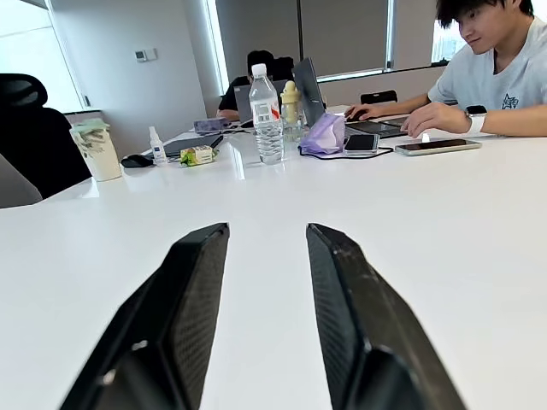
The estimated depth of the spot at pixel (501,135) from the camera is 23.3in.
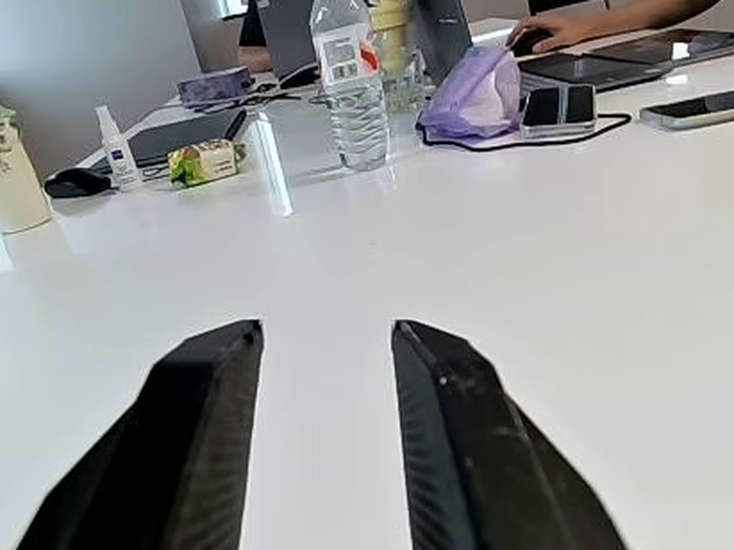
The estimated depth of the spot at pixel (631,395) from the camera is 9.4in.
